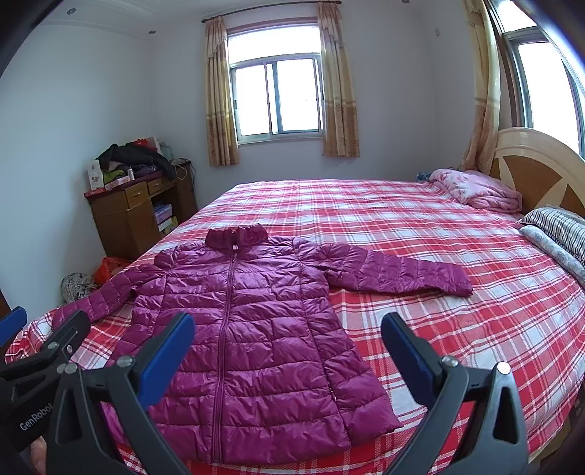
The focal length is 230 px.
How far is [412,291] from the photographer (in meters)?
0.39

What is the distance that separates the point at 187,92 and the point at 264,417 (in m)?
2.78

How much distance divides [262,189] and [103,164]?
4.829ft

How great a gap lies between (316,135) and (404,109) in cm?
98.0

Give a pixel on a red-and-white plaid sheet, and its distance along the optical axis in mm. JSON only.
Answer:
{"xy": [420, 234], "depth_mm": 609}

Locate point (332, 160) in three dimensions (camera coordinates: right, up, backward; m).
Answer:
(0.454, 0.880, -2.091)

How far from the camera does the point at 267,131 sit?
6.967ft

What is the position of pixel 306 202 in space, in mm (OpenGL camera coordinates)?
(87, 205, -979)

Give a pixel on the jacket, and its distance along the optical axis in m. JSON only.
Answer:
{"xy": [248, 329], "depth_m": 0.332}

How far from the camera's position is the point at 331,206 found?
0.90 metres

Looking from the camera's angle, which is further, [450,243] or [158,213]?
[158,213]

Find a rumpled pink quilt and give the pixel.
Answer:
[479, 190]

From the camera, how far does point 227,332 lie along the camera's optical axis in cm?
32.3

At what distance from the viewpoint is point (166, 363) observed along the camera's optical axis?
0.256 feet

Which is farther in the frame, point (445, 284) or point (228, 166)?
point (228, 166)

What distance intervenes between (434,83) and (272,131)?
6.140 feet

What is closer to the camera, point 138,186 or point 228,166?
point 138,186

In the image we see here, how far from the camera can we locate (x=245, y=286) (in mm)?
439

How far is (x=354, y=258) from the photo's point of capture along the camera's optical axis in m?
0.50

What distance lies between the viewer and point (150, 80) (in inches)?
68.42
